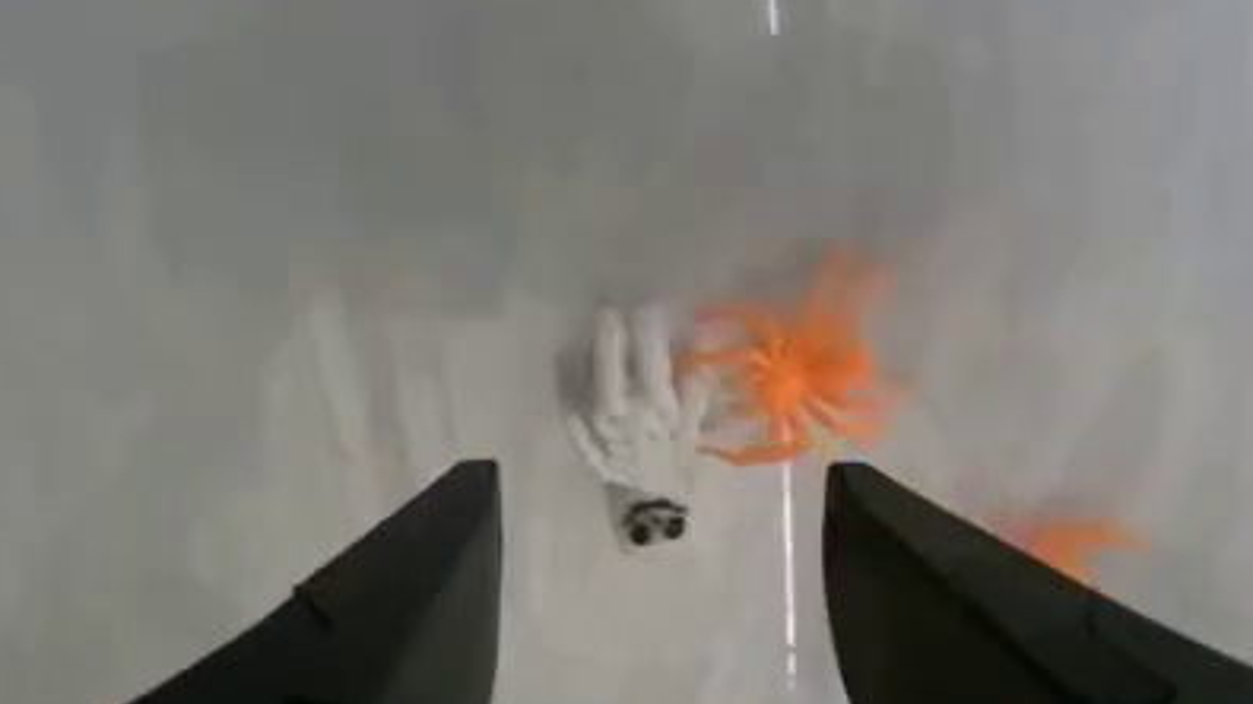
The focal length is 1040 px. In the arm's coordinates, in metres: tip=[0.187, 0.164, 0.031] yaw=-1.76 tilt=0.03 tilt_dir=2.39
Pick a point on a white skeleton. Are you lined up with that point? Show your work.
White skeleton: at (636, 410)
Going straight down, the gripper lands at: (670, 391)
Offset right in the image ≈ -0.005 m
Offset up in the image ≈ -0.002 m
Image right, in the arm's axes = (cos(yaw), sin(yaw)) = (cos(-1.76), sin(-1.76)) = (-0.188, -0.982)
Image up, in the arm's axes = (-sin(yaw), cos(yaw)) = (0.982, -0.188)
Move = offset right × image right + offset up × image up = -0.005 × (-0.188, -0.982) + (-0.002) × (0.982, -0.188) = (-0.001, 0.005) m
Goal = tip + move = (0.187, 0.164) + (-0.001, 0.005) = (0.186, 0.169) m
Distance to move = √((-0.001)² + 0.005²) = 0.005 m
Lined up (within 0.02 m)? 0.005 < 0.02, so yes
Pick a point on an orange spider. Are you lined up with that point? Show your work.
Orange spider: at (785, 375)
Going straight down, the gripper lands at: (670, 391)
Offset right in the image ≈ 0.016 m
Offset up in the image ≈ 0.002 m
Image right, in the arm's axes = (cos(yaw), sin(yaw)) = (cos(-1.76), sin(-1.76)) = (-0.188, -0.982)
Image up, in the arm's axes = (-sin(yaw), cos(yaw)) = (0.982, -0.188)
Move = offset right × image right + offset up × image up = 0.016 × (-0.188, -0.982) + 0.002 × (0.982, -0.188) = (-0.001, -0.016) m
Goal = tip + move = (0.187, 0.164) + (-0.001, -0.016) = (0.186, 0.148) m
Distance to move = √((-0.001)² + (-0.016)²) = 0.016 m
Lined up (within 0.02 m)? 0.016 < 0.02, so yes
